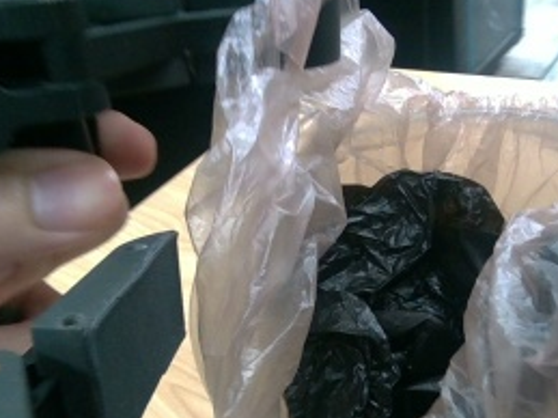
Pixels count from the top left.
Q1. How far back from the lens is point (169, 46)?
A1. About 3.6 in.

Q2. How far back from the lens is point (449, 61)?
A2. About 58.1 in.

Q3. How far back from the lens is point (7, 259)?
A3. About 3.9 in.

Q4. How far back from the lens is point (57, 91)?
A4. About 3.0 in.

Q5. How far back from the lens is point (59, 242)?
A5. About 3.8 in.

Q6. How far back from the lens is point (459, 31)?
A6. About 56.9 in.

Q7. Depth of point (39, 108) from the viewer?
A7. Looks like 3.0 in.

Q8. Any idea how far point (39, 108) is from point (59, 242)?
A8. approx 1.2 in

